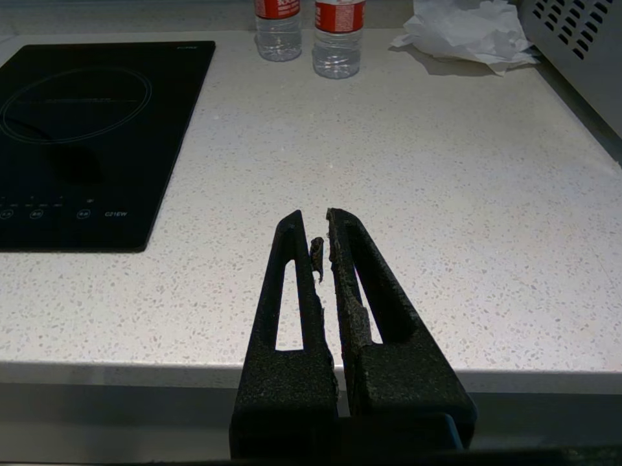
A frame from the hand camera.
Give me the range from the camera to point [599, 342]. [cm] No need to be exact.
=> Approx. 30 cm.
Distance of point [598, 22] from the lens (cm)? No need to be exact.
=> Approx. 45 cm.
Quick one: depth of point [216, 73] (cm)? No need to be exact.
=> Approx. 58 cm.
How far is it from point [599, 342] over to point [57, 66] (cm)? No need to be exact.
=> Approx. 72 cm.
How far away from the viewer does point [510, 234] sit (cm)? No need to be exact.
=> Approx. 37 cm.
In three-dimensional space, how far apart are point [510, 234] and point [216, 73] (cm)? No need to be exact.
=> Approx. 43 cm.
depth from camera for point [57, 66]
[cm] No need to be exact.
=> Approx. 59 cm.
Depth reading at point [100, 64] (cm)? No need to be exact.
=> Approx. 59 cm.
